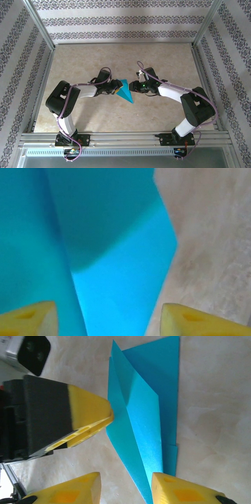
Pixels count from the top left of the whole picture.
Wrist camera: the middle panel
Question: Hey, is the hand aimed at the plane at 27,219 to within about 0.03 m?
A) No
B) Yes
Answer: A) No

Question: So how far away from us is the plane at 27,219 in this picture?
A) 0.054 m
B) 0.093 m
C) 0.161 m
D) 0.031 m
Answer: B) 0.093 m

